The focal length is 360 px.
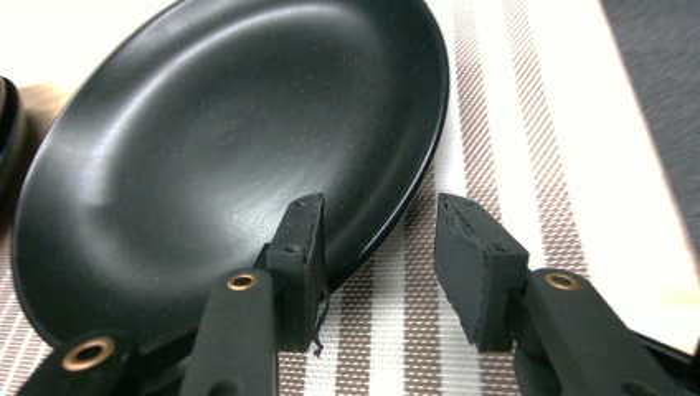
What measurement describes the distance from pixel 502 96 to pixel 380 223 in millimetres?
91

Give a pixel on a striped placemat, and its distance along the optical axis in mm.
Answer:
(510, 124), 141 mm

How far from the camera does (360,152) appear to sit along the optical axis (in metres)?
0.141

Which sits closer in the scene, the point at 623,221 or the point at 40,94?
the point at 623,221

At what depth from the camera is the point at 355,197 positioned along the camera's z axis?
127 millimetres

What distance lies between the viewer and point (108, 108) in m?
0.207

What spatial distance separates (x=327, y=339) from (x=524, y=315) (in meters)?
0.075

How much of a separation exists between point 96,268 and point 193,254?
0.050m

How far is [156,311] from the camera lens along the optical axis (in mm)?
132

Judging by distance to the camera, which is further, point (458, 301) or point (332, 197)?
point (332, 197)

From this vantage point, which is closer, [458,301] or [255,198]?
[458,301]

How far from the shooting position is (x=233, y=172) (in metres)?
0.170

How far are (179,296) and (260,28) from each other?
0.507 ft

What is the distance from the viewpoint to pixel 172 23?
0.215m

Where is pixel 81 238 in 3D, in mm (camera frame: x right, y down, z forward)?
(-128, 19, 170)

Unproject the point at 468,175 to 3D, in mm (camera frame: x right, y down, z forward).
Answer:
(45, -8, 137)

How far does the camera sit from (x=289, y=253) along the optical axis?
7.2 centimetres

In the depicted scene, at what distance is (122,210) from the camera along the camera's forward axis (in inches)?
7.02
